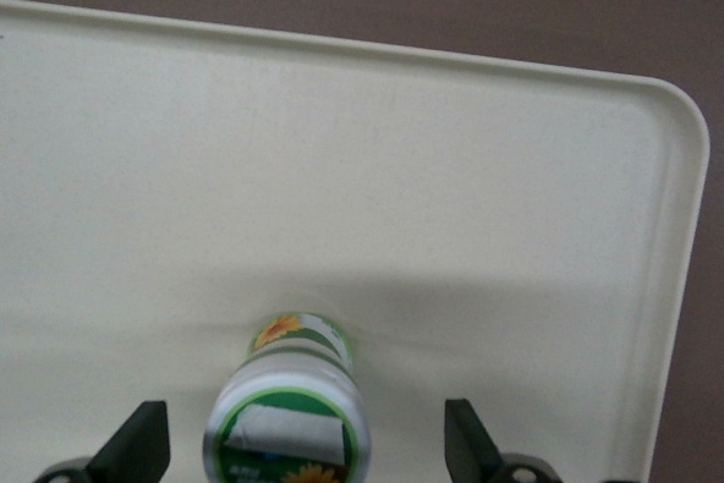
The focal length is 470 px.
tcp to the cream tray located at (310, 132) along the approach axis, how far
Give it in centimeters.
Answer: Approximately 7.9 cm.
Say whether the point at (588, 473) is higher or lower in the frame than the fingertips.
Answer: Lower.
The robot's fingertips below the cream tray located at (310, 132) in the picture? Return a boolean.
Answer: True.
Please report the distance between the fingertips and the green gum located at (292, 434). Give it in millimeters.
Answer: 12 mm.
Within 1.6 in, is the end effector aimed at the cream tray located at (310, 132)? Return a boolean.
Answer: False
